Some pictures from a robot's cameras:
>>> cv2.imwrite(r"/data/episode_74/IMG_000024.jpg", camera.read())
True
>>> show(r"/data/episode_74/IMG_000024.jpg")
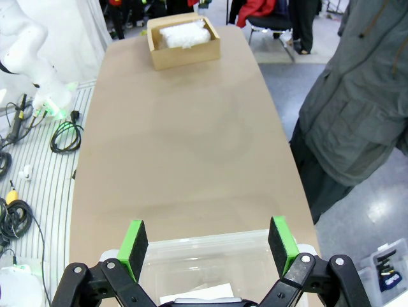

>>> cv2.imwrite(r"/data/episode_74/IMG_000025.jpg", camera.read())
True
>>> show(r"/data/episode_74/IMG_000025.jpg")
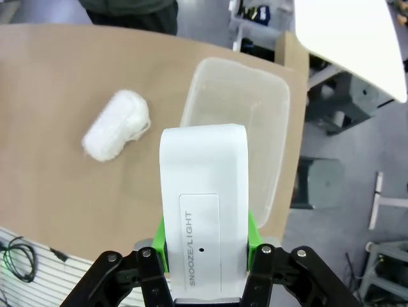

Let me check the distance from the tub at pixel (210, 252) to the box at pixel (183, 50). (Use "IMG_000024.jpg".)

~24.9 inches.

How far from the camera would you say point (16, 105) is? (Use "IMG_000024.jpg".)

~34.2 inches.

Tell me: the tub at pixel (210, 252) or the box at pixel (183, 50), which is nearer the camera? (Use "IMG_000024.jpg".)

The tub.

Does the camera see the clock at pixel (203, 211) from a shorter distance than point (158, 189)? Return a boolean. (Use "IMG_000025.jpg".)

True

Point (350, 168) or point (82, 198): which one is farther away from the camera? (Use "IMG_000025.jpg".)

Point (350, 168).

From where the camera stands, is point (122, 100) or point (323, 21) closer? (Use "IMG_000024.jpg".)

Point (122, 100).

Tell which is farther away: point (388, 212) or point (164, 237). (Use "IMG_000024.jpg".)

Point (388, 212).

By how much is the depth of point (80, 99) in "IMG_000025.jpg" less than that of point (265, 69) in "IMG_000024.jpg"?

63.5 inches.

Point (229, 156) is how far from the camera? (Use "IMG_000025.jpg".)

~4.2 inches.

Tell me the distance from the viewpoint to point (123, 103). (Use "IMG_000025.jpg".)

~17.2 inches.

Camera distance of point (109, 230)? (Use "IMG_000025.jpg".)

~19.6 inches.

